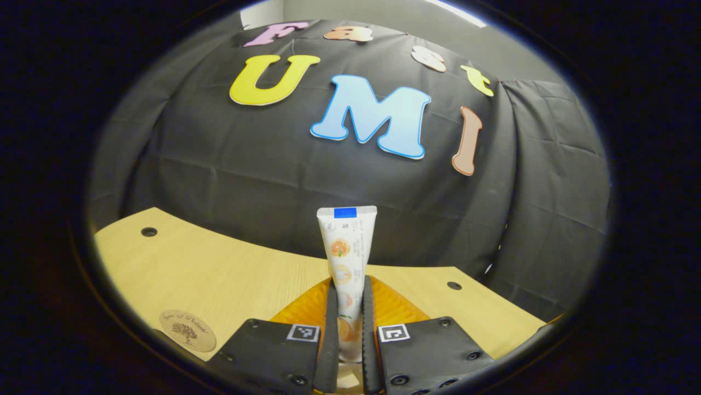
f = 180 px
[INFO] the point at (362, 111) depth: 0.548 m
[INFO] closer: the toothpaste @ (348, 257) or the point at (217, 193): the toothpaste @ (348, 257)
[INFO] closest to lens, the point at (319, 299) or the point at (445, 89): the point at (319, 299)
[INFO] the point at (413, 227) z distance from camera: 0.634 m
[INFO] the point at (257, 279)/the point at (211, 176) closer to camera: the point at (257, 279)
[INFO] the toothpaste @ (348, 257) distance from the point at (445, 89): 0.886 m
